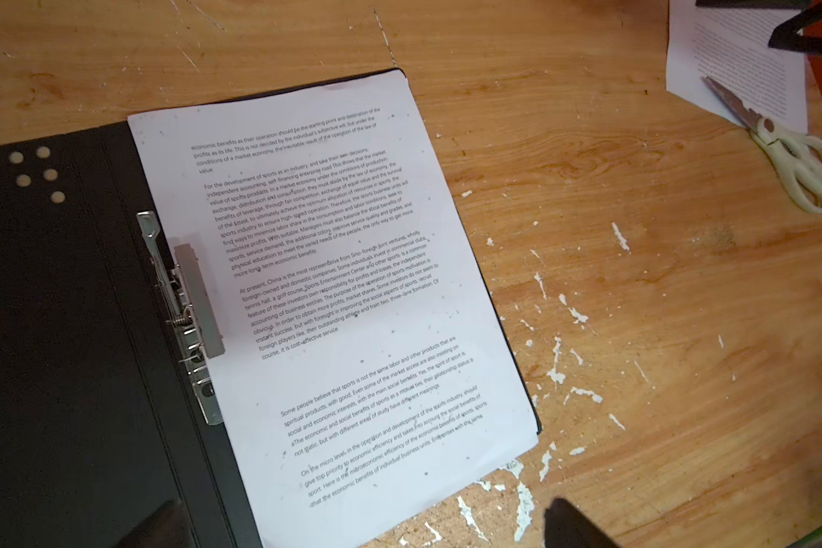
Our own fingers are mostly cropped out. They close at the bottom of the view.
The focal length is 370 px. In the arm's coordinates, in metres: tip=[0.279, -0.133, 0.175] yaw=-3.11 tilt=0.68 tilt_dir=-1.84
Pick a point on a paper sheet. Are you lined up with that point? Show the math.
Paper sheet: at (375, 402)
Spot straight below the gripper: (300, 437)
Error right in the image: about 0.053 m
Error up in the image: about 0.021 m
Image right, in the arm's axes = (cos(yaw), sin(yaw)) = (cos(-3.11), sin(-3.11)) = (-1.000, -0.032)
Image up, in the arm's axes = (-sin(yaw), cos(yaw)) = (0.032, -1.000)
Move = error right * image right + error up * image up = 0.053 * (-1.000, -0.032) + 0.021 * (0.032, -1.000) = (-0.052, -0.023) m
Goal = tip + move = (0.279, -0.133) + (-0.052, -0.023) = (0.227, -0.156) m
Length of the move = sqrt((-0.052)^2 + (-0.023)^2) = 0.057 m
Lined up (within 0.02 m)? 0.057 >= 0.02, so no
